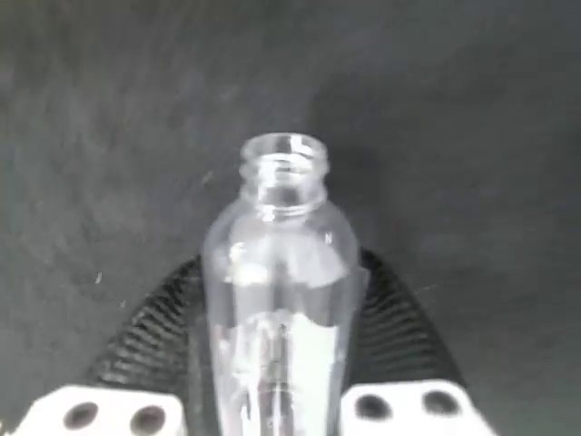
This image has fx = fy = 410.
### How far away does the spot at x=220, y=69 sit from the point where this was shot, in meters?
0.11 meters

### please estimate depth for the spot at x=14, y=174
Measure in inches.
5 inches

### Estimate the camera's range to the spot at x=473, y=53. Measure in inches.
4 inches

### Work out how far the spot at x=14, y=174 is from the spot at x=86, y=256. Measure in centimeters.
4 centimeters

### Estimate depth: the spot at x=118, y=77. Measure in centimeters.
12 centimeters

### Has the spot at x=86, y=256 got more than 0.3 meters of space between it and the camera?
no

